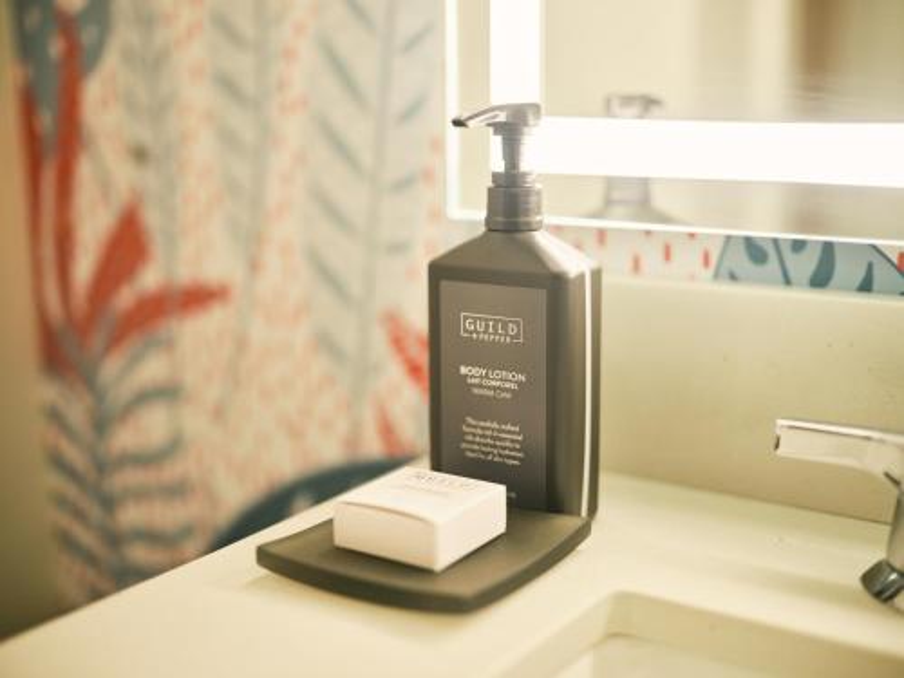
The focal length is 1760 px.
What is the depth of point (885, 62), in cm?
84.6
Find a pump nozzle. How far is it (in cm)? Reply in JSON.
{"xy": [514, 176], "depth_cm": 83.6}
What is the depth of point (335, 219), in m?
1.08
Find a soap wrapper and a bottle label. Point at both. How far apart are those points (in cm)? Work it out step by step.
Soap wrapper: at (420, 517), depth ≈ 77.1 cm
Bottle label: at (494, 386), depth ≈ 84.9 cm
Gap across the image ≈ 6.5 cm
Depth gap = 84.9 - 77.1 = 7.8 cm
Distance = √(gap across the image² + depth gap²) = √(6.5² + 7.8²) = 10.2 cm
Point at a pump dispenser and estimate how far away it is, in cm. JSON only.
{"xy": [516, 342], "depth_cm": 83.9}
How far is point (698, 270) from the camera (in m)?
0.93
